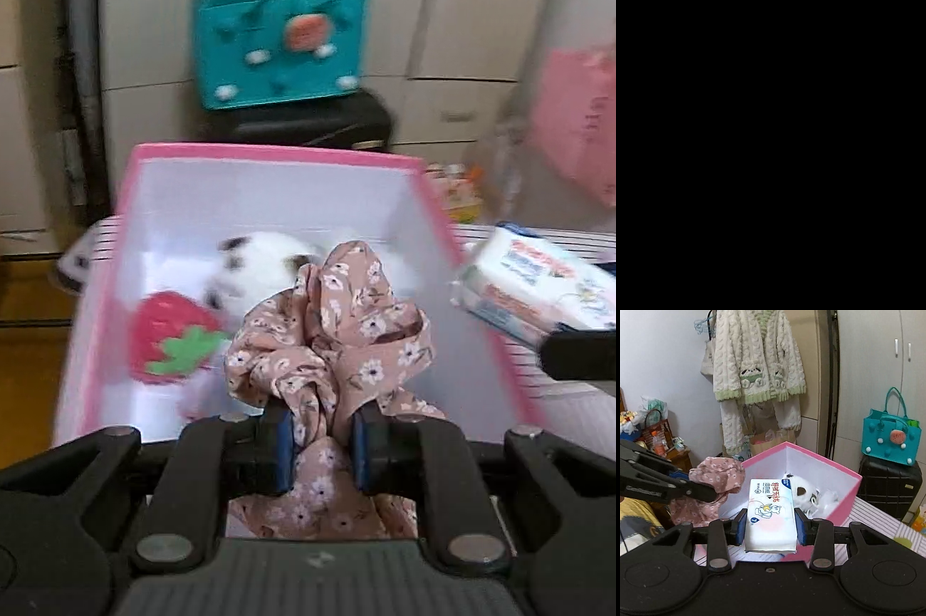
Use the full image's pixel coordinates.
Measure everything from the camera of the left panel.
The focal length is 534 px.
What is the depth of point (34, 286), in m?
1.194
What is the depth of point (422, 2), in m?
1.051
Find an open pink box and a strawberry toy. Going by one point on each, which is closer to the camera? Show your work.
Open pink box: at (273, 160), depth ≈ 36.9 cm
Strawberry toy: at (169, 347), depth ≈ 31.6 cm
Compare the depths: 31.6 < 36.9
Answer: strawberry toy
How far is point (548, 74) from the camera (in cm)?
107.4
